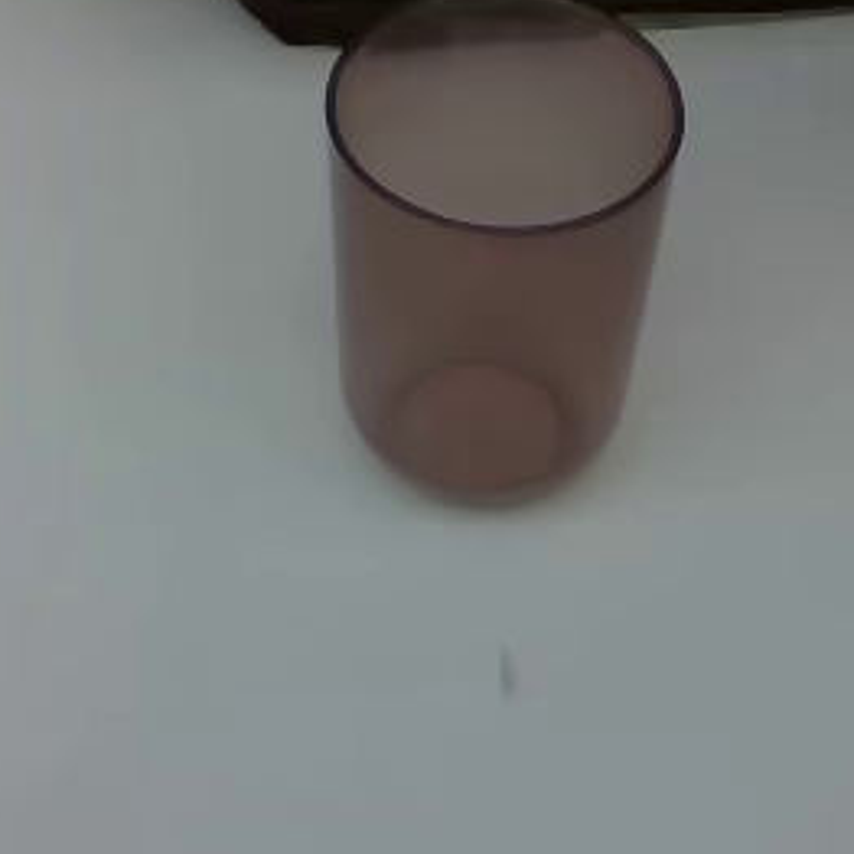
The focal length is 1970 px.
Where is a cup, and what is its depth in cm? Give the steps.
Pixel: (503, 122)
Edge pixels: (337, 246), (653, 246)
Size in pixels = 653 - 337 = 316 px
True size ≈ 6.0 cm
Distance from the camera = focal length * true size / size in pixels = 1970 * 6.0 / 316 = 37.4 cm
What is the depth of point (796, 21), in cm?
53.8
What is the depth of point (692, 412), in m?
0.46
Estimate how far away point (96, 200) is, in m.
0.49
